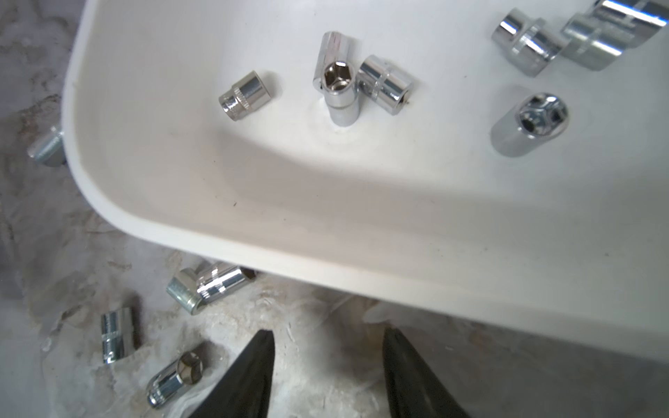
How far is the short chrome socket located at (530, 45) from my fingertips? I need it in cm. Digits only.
15.3
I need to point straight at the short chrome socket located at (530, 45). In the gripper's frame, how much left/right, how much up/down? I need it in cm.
right by 9.3, up by 10.2
